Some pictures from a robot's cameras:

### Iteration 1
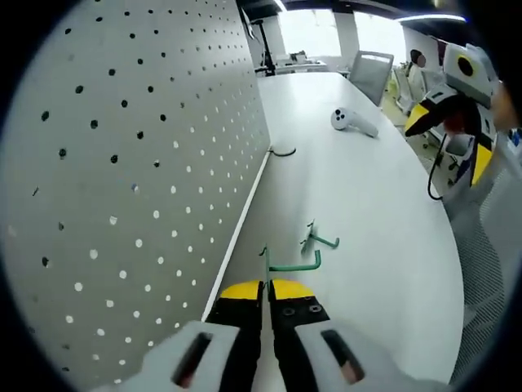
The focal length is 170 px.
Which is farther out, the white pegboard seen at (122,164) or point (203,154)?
point (203,154)
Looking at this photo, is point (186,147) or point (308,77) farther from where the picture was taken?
point (308,77)
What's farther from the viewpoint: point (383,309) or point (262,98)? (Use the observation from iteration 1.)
point (262,98)

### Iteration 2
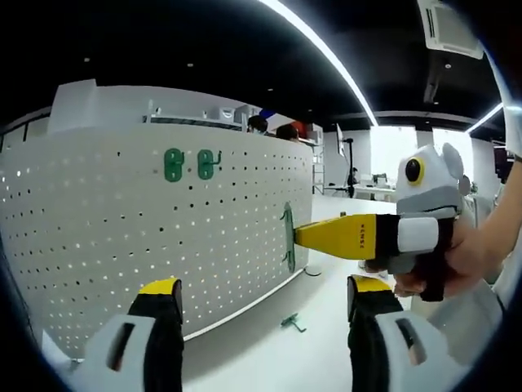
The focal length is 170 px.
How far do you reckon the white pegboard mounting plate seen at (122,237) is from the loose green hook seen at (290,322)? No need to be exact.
roughly 342 mm

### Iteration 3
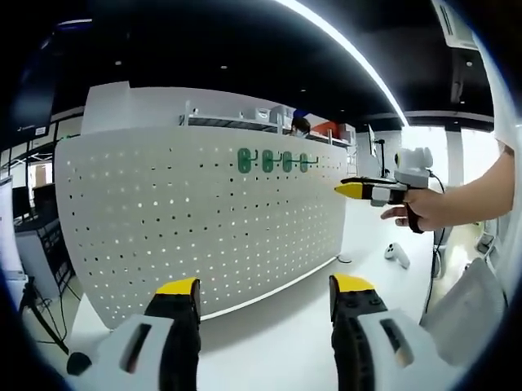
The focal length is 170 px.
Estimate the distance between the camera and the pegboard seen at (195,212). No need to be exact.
roughly 264 mm
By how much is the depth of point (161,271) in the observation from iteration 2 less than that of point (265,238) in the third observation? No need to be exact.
147 mm
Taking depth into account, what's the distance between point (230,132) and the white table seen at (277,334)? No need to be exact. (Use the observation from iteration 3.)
roughly 386 mm
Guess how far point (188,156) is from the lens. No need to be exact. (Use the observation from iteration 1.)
roughly 140 mm
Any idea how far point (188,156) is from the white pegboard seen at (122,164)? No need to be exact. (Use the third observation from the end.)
roughly 67 mm
